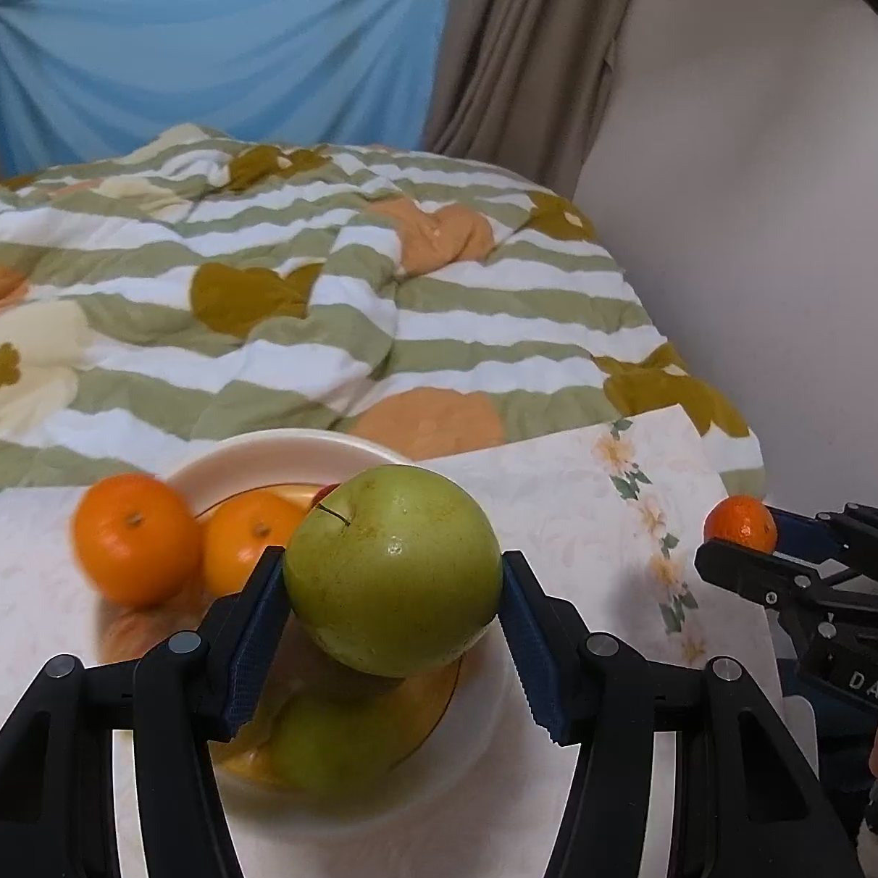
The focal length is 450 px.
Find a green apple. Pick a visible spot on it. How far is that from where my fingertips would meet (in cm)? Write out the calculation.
Where the fingertips would meet: at (394, 559), depth ≈ 13.1 cm
Green apple: at (392, 567), depth ≈ 9.3 cm
Ahead = object depth − fingertip depth = 9.3 − 13.1 = -3.8 cm
Right of the fingertips ≈ 0.0 cm
Down from the fingertips ≈ -0.8 cm
Total distance = √(ahead² + right² + down²) = √((-3.8)² + 0.0² + (-0.8)²) = 3.9 cm
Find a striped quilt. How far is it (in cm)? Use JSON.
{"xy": [62, 325], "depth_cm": 46.6}
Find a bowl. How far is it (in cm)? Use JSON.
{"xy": [279, 456], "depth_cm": 23.2}
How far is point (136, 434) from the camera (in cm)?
43.1
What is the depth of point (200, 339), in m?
0.54
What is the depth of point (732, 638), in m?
0.23
